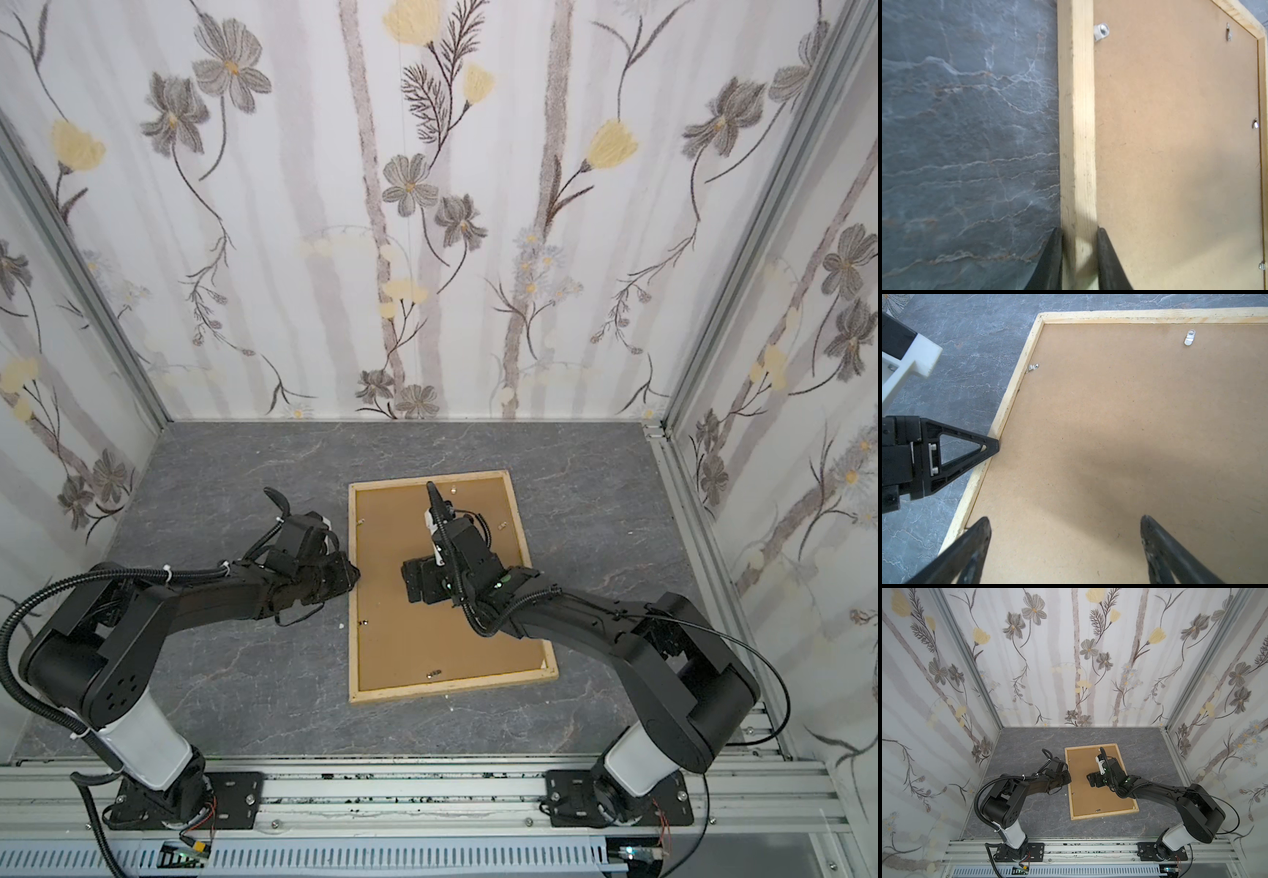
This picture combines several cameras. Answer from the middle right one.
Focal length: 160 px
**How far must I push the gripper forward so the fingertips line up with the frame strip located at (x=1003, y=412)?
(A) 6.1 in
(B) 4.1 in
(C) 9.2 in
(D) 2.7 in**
(A)

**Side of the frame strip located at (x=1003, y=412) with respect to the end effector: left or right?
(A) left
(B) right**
(A)

